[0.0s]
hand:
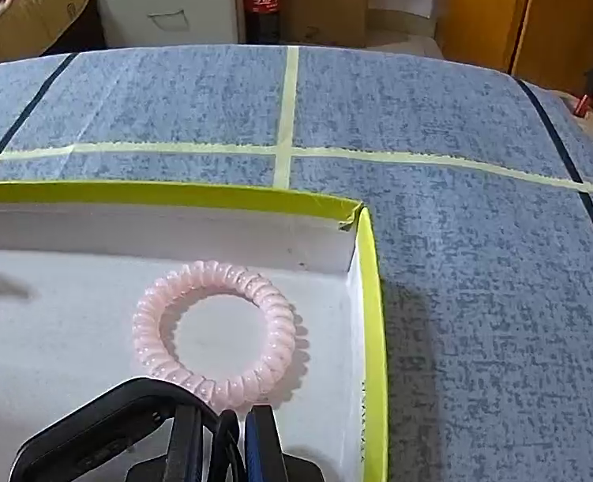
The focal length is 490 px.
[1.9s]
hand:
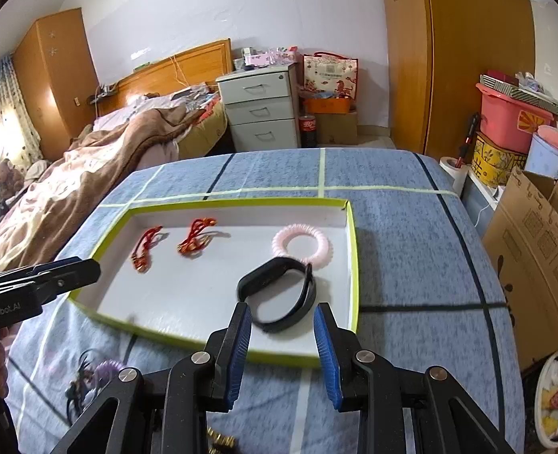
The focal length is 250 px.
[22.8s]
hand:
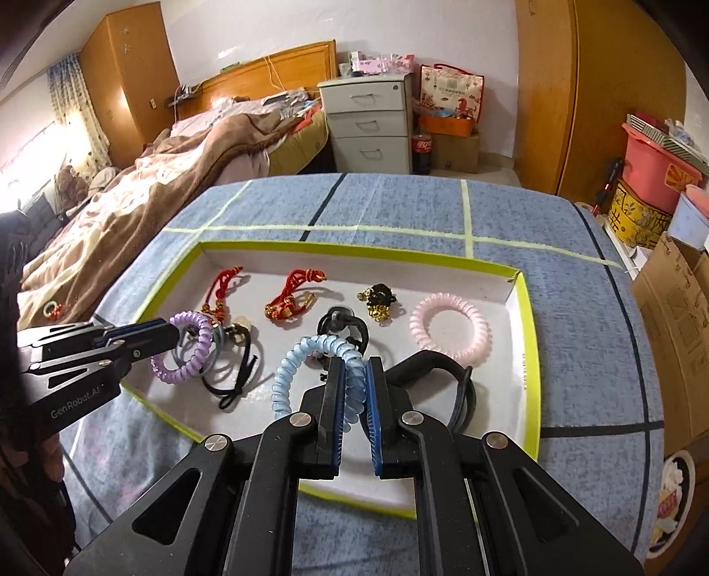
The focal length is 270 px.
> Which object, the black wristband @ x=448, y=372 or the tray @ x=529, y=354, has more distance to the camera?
The black wristband is further.
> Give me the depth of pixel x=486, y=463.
I'd estimate 57mm.
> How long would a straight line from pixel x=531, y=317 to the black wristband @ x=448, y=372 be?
Roughly 59mm.
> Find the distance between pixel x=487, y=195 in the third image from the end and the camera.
I'd say 211mm.
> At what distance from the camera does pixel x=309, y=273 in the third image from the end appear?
Estimated at 172mm.
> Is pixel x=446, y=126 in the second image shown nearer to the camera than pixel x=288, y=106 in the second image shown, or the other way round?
Pixel x=446, y=126 in the second image shown, by the look of it.
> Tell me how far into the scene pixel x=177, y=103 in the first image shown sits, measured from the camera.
251mm.
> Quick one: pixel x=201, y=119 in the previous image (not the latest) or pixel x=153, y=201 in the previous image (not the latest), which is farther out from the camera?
Pixel x=201, y=119 in the previous image (not the latest) is the farther one.
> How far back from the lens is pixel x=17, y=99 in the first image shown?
The depth is 265mm.
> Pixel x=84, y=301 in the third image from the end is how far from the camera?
Pixel x=84, y=301 in the third image from the end sits about 159mm away.
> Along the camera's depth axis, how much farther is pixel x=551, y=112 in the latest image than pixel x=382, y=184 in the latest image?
316mm farther.
